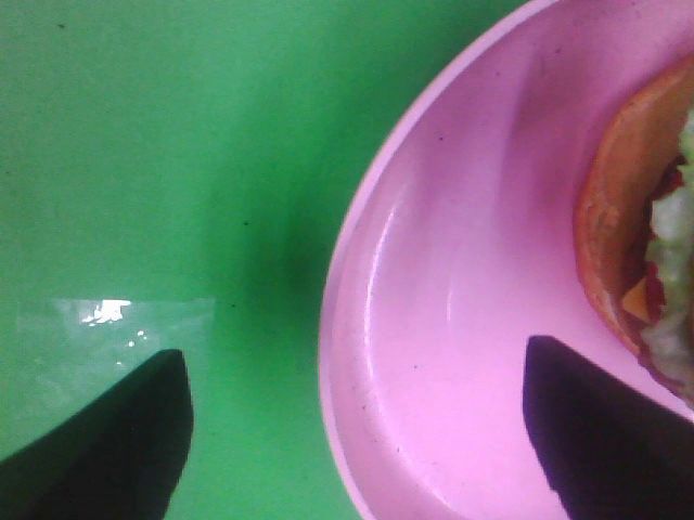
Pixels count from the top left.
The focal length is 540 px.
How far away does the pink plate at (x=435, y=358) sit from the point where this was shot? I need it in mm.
175 millimeters or so.

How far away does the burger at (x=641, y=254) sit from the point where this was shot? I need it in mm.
137 millimeters or so.

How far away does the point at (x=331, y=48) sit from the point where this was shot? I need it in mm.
161 millimeters or so.

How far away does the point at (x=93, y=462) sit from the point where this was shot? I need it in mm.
81 millimeters or so.

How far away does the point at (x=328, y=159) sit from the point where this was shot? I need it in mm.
167 millimeters or so.

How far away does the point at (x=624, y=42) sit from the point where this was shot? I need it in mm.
153 millimeters or so.

